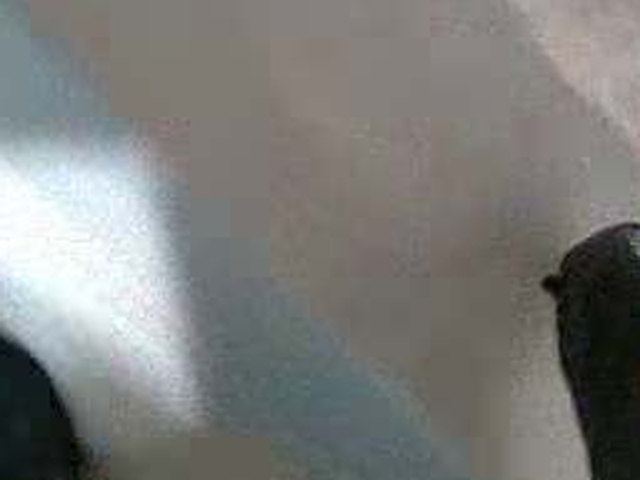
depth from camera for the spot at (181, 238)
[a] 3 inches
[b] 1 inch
[a] 3 inches
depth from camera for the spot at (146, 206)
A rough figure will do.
3 inches
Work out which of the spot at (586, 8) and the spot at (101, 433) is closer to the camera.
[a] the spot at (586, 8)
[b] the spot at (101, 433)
[b] the spot at (101, 433)
